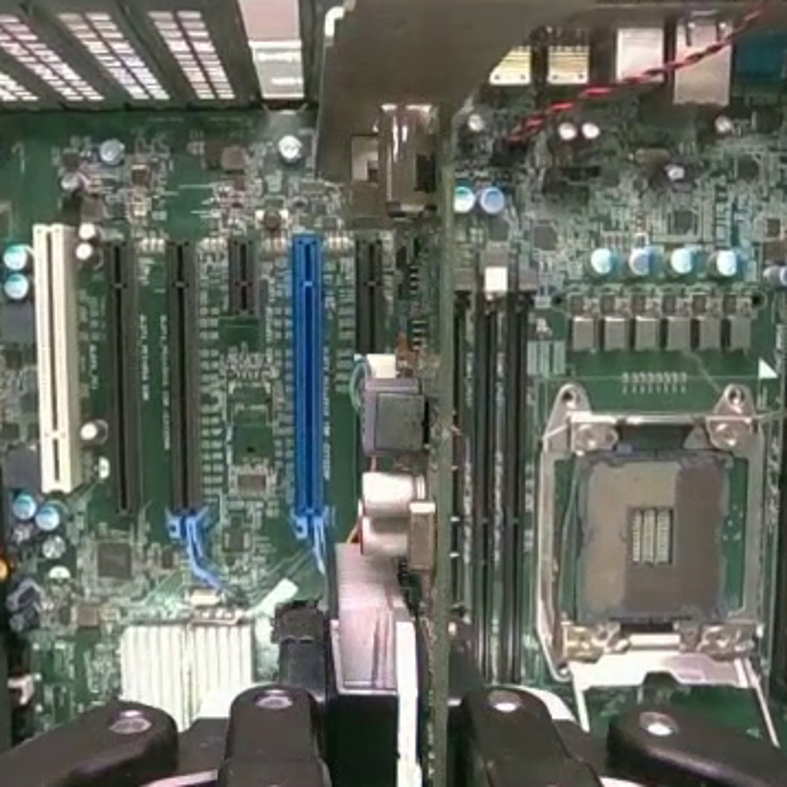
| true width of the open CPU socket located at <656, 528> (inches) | 3.1 |
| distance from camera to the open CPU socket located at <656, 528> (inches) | 11.5 |
